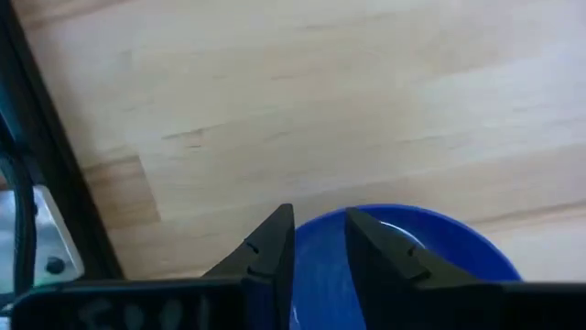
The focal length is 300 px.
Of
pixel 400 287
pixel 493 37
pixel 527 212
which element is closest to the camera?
pixel 400 287

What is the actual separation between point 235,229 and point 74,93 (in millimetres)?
107

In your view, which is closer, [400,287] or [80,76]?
[400,287]

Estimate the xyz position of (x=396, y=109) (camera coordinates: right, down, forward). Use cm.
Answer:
(4.8, -2.7, 13.9)

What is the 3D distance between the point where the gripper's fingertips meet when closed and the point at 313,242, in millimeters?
53

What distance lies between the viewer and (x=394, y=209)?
143 millimetres

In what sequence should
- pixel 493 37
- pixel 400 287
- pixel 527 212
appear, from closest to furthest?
1. pixel 400 287
2. pixel 493 37
3. pixel 527 212

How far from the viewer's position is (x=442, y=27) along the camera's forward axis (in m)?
0.13

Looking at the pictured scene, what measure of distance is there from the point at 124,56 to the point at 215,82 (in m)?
0.05

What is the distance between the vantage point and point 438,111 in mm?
138

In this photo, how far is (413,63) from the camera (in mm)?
134

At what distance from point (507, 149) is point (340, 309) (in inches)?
4.70

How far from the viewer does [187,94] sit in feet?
0.47

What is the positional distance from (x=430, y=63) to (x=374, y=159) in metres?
0.05

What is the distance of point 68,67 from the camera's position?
144 mm

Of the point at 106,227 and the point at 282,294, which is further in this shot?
the point at 106,227

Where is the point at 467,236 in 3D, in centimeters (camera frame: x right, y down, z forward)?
(8.2, 3.3, 14.1)

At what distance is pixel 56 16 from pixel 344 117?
14.4 centimetres

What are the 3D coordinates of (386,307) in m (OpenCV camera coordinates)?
(0.022, 0.033, 0.071)

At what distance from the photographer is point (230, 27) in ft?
0.44

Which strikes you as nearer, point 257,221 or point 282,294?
point 282,294

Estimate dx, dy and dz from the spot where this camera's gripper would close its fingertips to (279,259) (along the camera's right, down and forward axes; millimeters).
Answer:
(-14, 2, -41)

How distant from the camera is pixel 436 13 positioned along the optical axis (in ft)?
0.42

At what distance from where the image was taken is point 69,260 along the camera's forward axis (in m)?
0.14

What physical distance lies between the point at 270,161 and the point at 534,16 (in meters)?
0.13

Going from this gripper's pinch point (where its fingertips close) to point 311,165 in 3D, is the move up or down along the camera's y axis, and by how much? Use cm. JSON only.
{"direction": "up", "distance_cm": 2.0}

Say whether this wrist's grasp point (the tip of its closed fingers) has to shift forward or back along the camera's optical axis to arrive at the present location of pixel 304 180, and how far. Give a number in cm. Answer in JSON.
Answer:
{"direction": "forward", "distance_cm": 4.2}
